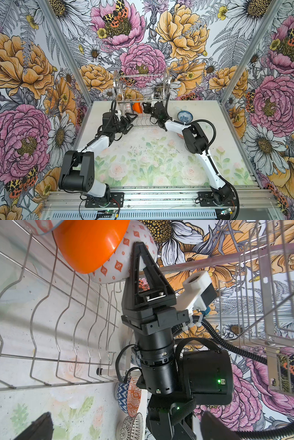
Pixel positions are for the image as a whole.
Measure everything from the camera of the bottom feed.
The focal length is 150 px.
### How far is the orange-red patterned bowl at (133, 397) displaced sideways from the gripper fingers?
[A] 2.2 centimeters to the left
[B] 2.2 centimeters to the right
[B] 2.2 centimeters to the right

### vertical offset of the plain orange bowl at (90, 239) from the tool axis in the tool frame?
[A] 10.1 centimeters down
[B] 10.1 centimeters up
[B] 10.1 centimeters up

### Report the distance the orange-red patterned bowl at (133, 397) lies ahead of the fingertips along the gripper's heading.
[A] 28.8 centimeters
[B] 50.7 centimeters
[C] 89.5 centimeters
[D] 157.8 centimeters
[A] 28.8 centimeters

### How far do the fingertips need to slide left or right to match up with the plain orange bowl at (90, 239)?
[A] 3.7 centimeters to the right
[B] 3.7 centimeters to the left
[B] 3.7 centimeters to the left

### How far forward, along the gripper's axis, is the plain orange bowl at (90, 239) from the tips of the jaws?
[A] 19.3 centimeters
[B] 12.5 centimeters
[B] 12.5 centimeters

